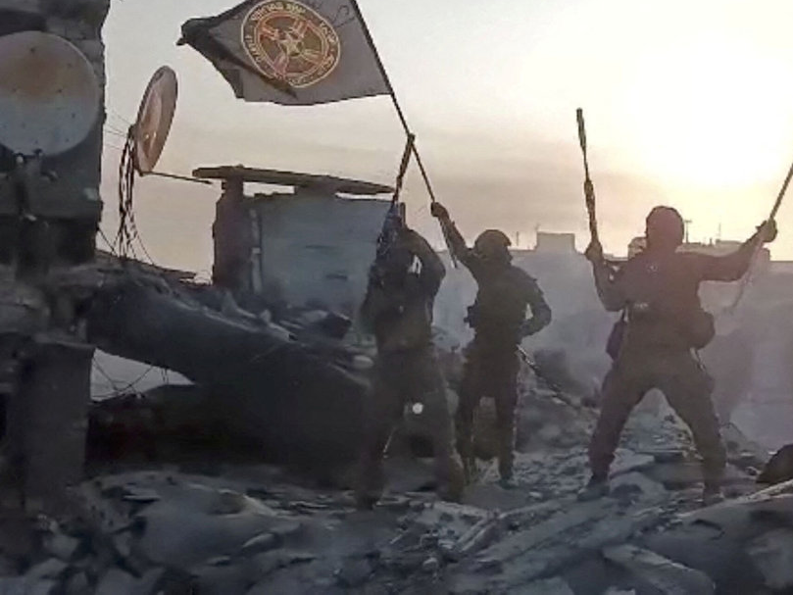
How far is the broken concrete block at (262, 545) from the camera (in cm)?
756.6
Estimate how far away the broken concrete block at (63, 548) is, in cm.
825.8
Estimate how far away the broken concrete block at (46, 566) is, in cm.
795.3
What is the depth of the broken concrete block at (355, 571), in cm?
703.9
